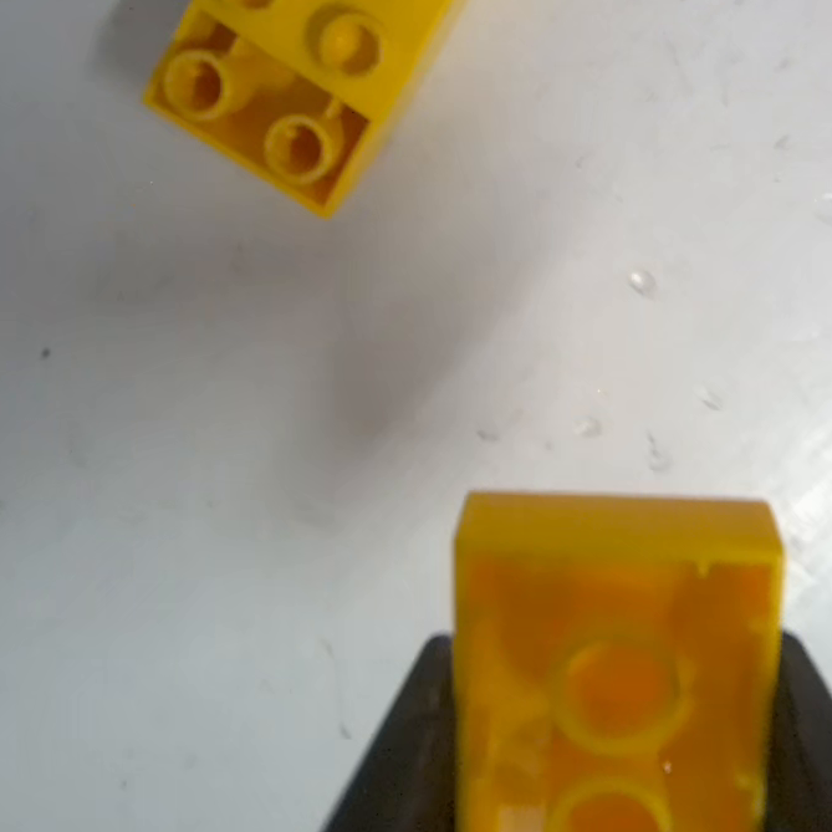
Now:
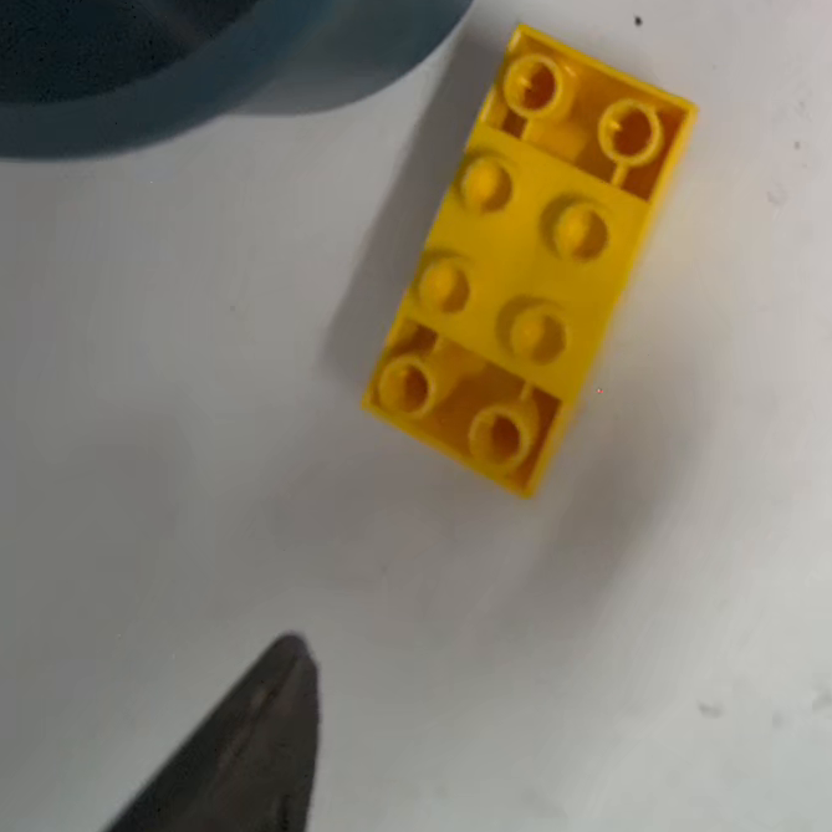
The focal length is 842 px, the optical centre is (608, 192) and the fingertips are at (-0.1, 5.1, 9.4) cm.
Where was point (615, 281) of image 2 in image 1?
[438, 3]
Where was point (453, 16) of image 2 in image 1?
out of view
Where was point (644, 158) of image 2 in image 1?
out of view
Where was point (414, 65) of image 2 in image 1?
out of view
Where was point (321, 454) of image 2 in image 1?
[90, 155]
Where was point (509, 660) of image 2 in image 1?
[289, 381]
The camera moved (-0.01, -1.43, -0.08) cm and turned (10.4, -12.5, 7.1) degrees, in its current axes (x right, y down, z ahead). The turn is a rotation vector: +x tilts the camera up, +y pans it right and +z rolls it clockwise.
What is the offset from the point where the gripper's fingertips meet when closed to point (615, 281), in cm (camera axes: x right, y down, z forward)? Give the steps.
In image 1: (438, 3)
Lens distortion: small, but non-square pixels can throw off triangulation
Estimated depth ≈ 12.9 cm
Right of the camera = (x - centre x) * depth / focal length = (615 - 608) * 12.9 / 842 = 0.1 cm
Down from the camera = (y - centre y) * depth / focal length = (281 - 192) * 12.9 / 842 = 1.4 cm
From the fingertips = (right, down, depth) - fingertips = (0.1, 1.4, 12.9) - (-0.1, 5.1, 9.4) = (0.2, -3.7, 3.5) cm
Between the fingers? no
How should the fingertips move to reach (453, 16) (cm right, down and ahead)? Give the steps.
In image 1: out of view, so can't triangulate
Estimated depth ≈ 14.1 cm
Right of the camera = (x - centre x) * depth / focal length = (453 - 608) * 14.1 / 842 = -2.6 cm
Down from the camera = (y - centre y) * depth / focal length = (16 - 192) * 14.1 / 842 = -2.9 cm
From the fingertips = (right, down, depth) - fingertips = (-2.6, -2.9, 14.1) - (-0.1, 5.1, 9.4) = (-2.5, -8.0, 4.7) cm
Between the fingers? no
